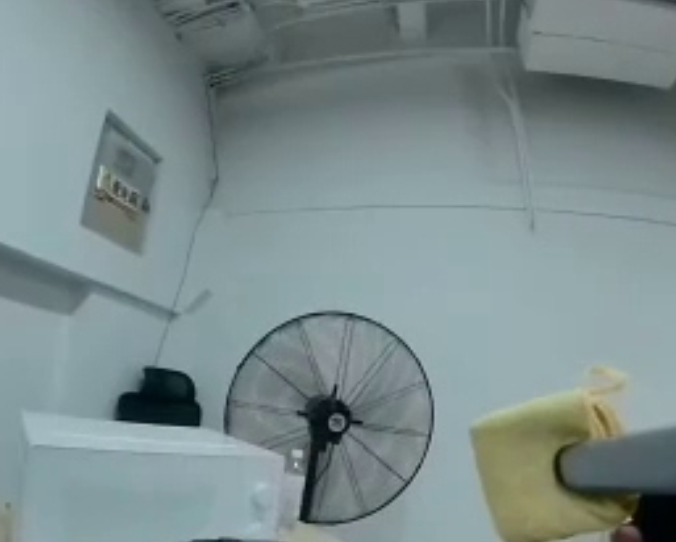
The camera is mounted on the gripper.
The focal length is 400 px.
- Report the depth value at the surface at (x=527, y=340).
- Approximately 1.887 m
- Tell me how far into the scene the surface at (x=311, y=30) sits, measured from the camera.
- Approximately 2.522 m
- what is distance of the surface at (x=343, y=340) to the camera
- Approximately 1.450 m
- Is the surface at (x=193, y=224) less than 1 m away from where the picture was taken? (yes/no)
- No
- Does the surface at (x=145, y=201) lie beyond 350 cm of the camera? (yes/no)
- No
